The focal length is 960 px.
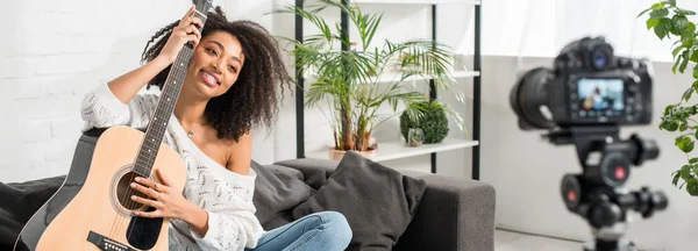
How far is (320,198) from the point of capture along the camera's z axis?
304 cm

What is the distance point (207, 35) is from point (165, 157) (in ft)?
1.51

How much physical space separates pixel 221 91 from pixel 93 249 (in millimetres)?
586

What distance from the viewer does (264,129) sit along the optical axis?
12.4 feet

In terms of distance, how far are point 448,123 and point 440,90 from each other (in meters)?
0.21

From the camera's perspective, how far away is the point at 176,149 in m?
2.40

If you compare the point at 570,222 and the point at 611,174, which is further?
the point at 570,222

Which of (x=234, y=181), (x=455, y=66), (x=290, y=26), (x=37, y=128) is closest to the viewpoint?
(x=234, y=181)

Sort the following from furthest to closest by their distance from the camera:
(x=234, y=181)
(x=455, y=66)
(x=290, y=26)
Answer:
(x=455, y=66) → (x=290, y=26) → (x=234, y=181)

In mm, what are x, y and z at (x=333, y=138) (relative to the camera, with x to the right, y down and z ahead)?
(-68, 58, 4195)

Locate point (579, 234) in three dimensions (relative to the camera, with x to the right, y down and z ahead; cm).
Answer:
(106, 50, 443)

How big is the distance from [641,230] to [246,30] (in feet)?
7.84

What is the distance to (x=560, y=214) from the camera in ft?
14.7

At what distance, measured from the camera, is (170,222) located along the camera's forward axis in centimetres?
237

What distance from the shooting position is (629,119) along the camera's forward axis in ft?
3.92

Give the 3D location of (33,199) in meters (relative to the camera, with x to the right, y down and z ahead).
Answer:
(-0.80, 0.19, 2.44)

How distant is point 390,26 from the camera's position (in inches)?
173

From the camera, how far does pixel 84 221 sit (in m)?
2.03

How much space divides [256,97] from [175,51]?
1.28ft

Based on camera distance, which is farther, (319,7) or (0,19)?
(319,7)

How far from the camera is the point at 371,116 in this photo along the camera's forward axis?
12.7 feet

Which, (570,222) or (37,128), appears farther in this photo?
(570,222)

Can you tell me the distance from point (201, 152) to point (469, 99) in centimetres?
250
